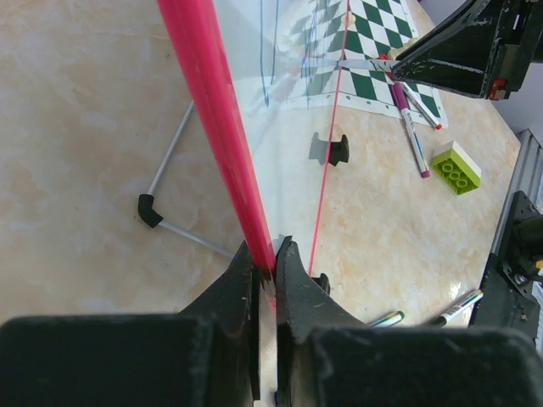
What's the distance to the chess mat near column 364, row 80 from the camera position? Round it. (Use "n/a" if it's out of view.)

49cm

